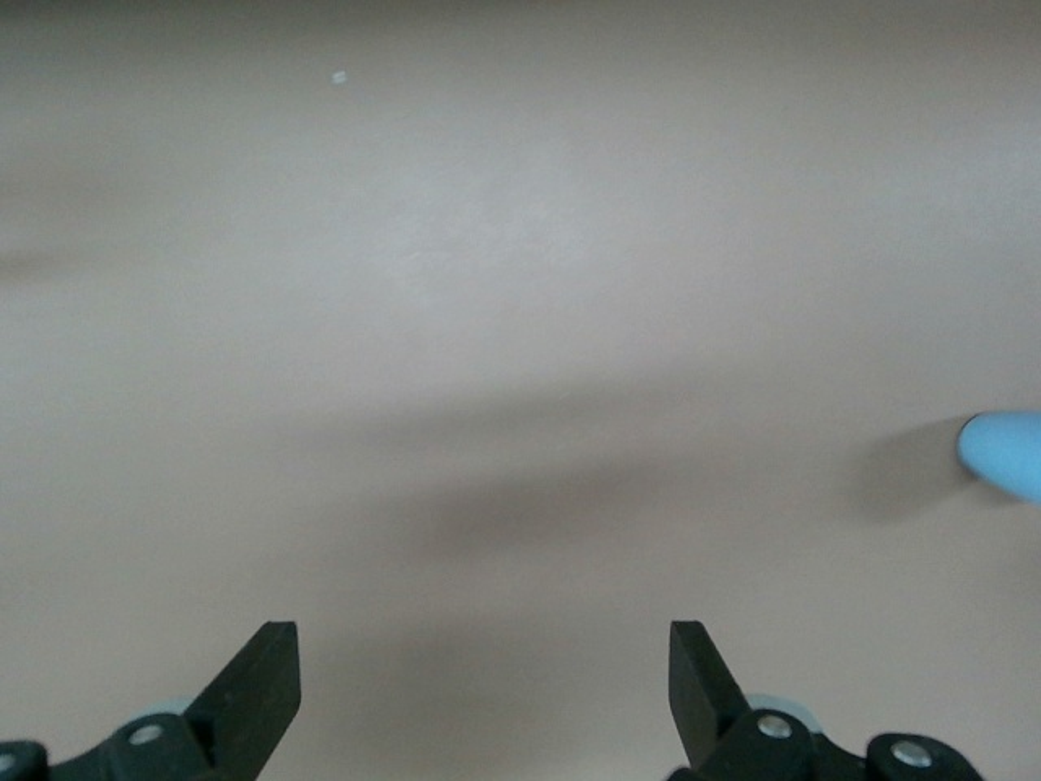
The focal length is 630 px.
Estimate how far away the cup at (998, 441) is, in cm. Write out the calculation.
Actual size ≈ 6.5 cm
Opposite edges: (998, 412), (998, 488)
Size in pixels = 488 - 412 = 76 px
Depth = focal length × actual size / size in pixels = 630 × 6.5 / 76 = 53.9 cm
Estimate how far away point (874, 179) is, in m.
0.520
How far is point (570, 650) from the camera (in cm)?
57.0
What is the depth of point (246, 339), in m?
0.514
